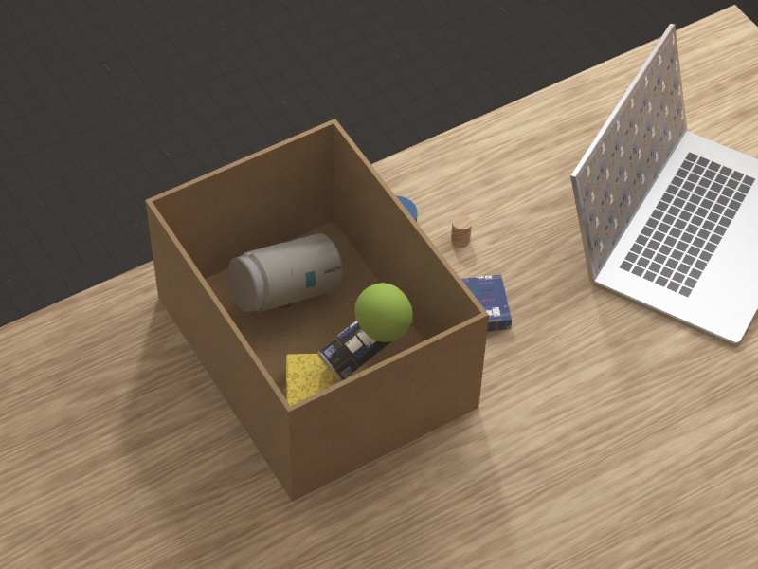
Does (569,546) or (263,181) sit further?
(263,181)

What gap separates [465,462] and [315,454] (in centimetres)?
22.8

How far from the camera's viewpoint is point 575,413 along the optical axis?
2.527 m

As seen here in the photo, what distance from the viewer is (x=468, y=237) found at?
8.831 feet

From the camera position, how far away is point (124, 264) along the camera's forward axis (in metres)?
3.801

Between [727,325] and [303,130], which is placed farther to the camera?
[303,130]

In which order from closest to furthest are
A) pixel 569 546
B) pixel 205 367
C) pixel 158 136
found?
pixel 569 546 < pixel 205 367 < pixel 158 136

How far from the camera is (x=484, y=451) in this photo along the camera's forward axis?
8.157 feet

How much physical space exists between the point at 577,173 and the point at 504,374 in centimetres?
30.4

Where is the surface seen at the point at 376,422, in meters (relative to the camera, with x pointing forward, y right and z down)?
(2.401, -0.003, 0.184)

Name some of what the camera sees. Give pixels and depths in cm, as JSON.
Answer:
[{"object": "laptop", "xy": [670, 209], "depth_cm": 273.9}, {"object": "cylinder", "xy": [460, 230], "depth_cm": 267.2}]

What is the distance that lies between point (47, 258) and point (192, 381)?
1345 mm

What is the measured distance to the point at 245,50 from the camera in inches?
164.83

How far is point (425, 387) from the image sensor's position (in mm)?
2405

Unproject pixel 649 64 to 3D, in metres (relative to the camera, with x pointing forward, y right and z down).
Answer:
(2.643, 0.397, -0.323)

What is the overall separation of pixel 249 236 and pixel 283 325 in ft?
0.471

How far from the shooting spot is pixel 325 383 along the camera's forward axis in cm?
249.8

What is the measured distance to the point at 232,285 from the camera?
100.70 inches
